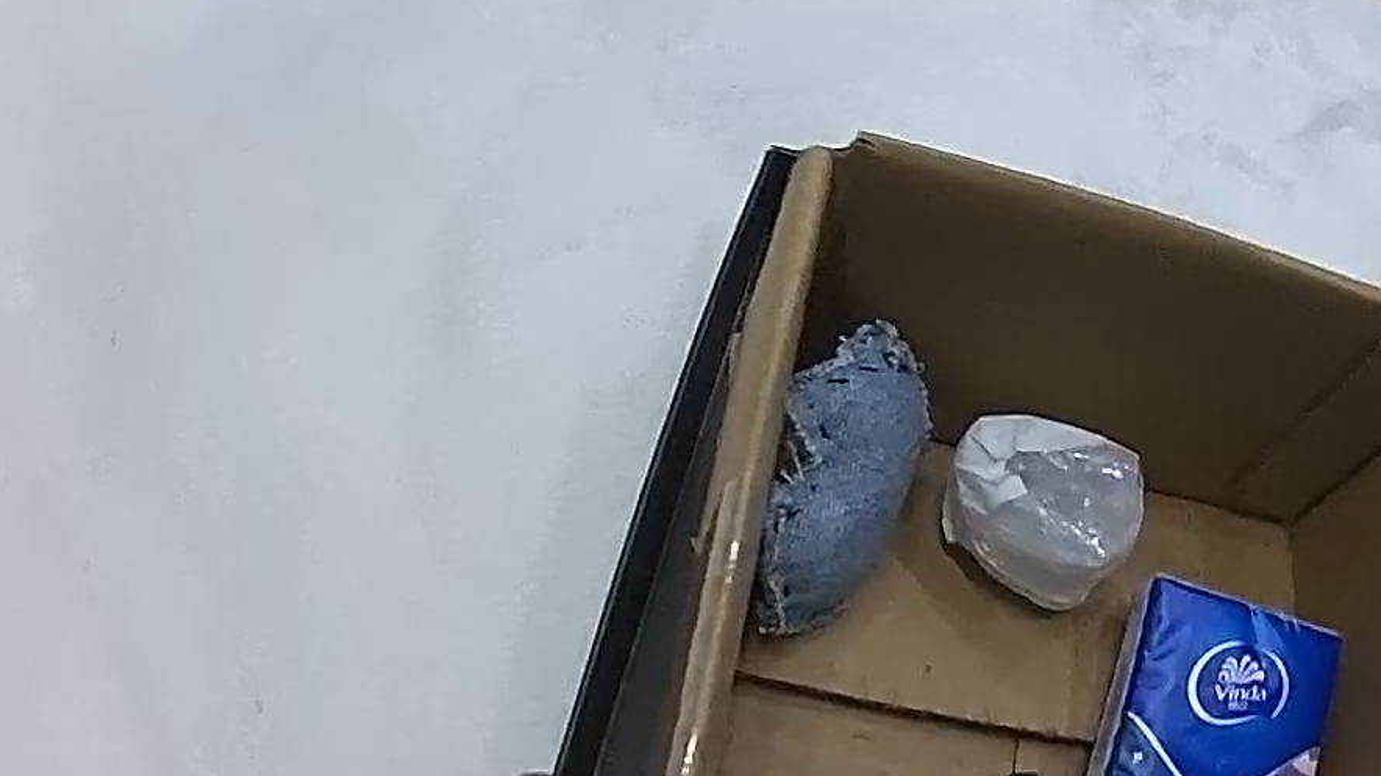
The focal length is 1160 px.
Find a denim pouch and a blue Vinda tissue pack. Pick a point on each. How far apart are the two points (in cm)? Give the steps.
Denim pouch: at (845, 480), depth ≈ 22.8 cm
Blue Vinda tissue pack: at (1220, 729), depth ≈ 23.7 cm
Offset in the image plane ≈ 9.8 cm
Depth offset = 23.7 - 22.8 = 0.9 cm
Distance = √(offset in the image plane² + depth offset²) = √(9.8² + 0.9²) = 9.8 cm
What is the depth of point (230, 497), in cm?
26.9
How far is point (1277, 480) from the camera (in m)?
0.272
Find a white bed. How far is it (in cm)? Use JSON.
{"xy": [330, 261], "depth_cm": 30.1}
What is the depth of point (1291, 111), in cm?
37.1
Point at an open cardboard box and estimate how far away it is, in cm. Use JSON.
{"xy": [1345, 355], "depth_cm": 22.5}
